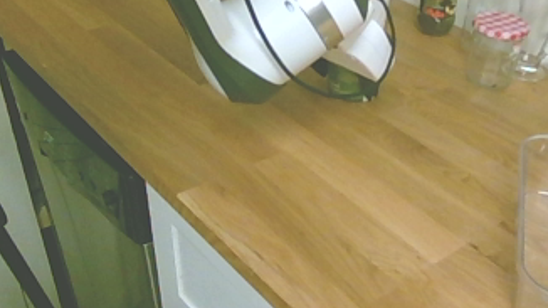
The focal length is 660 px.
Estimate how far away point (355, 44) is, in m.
0.739
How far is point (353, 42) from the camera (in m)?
0.725
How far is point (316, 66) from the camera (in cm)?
91.4
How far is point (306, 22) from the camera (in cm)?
64.9
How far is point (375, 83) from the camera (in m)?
0.877
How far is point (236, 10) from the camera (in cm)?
61.0
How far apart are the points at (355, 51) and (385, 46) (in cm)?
4.4
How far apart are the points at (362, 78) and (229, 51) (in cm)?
24.7
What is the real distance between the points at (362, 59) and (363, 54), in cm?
0.6
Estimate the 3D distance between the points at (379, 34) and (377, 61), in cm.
3.1
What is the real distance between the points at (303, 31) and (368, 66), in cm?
12.9
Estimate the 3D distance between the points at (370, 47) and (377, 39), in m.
0.013
